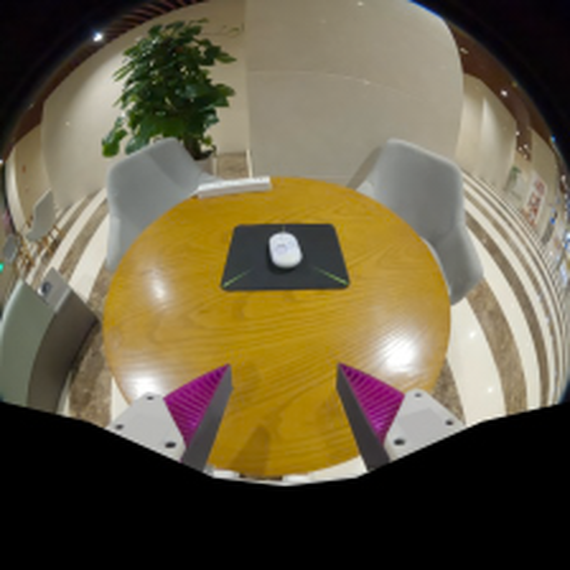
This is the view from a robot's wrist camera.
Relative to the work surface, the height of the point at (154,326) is 0.0 in.
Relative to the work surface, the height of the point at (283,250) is 1.2 in.
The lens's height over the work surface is 13.2 in.
